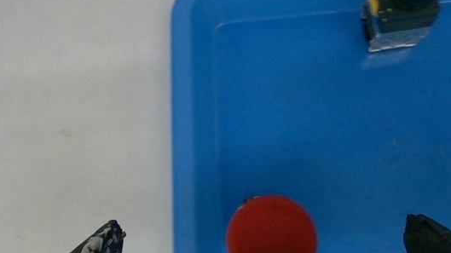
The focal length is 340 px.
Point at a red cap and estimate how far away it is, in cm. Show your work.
Position in the image: (271, 240)
Edge pixels: (226, 241), (317, 241)
Apparent size = 317 − 226 = 91 px
Real size ≈ 3.8 cm
Distance = focal length × real size ÷ apparent size = 340 × 3.8 ÷ 91 = 14.2 cm
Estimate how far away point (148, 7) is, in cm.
26.0
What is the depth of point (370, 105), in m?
0.23
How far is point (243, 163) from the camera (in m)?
0.23
